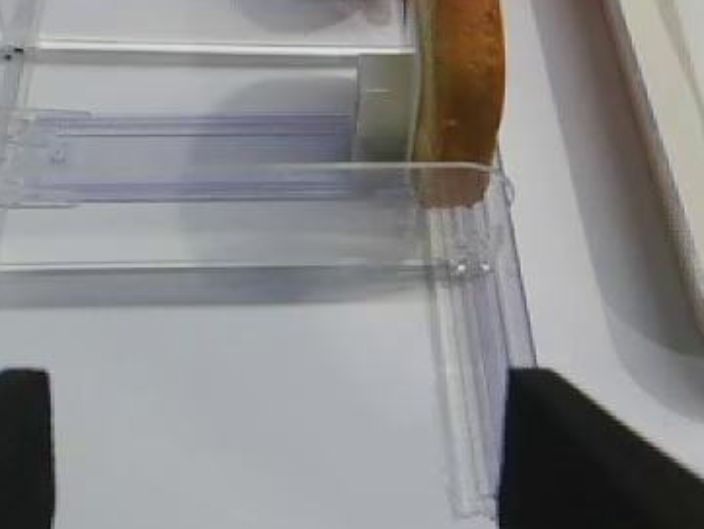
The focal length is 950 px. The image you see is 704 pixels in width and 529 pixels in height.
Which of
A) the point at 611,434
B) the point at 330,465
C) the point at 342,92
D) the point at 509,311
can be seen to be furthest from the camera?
the point at 342,92

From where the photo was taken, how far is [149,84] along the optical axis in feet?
1.190

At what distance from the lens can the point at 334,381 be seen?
303 mm

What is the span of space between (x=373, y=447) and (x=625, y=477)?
20.4cm

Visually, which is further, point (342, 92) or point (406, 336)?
point (342, 92)

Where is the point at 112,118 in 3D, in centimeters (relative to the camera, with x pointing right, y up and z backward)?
(-9.1, 5.5, -35.3)

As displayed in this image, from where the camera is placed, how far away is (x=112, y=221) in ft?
1.079

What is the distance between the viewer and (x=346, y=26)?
1.266 ft

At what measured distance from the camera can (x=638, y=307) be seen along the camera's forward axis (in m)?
0.325

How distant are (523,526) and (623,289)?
22.6 cm

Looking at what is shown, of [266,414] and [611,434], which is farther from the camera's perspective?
[266,414]

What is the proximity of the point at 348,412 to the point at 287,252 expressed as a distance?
0.199ft

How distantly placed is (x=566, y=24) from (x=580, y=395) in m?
0.309

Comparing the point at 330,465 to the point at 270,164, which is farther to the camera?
the point at 270,164

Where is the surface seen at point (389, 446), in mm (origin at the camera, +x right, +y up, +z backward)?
(11, -54, -293)

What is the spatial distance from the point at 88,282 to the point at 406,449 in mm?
118

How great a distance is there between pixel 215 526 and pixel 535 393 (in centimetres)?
18.8

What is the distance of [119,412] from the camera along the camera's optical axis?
29.3cm

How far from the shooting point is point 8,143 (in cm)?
34.4

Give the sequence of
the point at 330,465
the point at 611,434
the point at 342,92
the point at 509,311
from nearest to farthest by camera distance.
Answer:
the point at 611,434
the point at 330,465
the point at 509,311
the point at 342,92

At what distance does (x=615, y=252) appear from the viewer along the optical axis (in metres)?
0.335

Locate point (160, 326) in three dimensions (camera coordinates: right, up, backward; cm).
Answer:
(-6.2, -2.0, -30.9)

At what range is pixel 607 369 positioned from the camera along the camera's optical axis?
1.023 ft
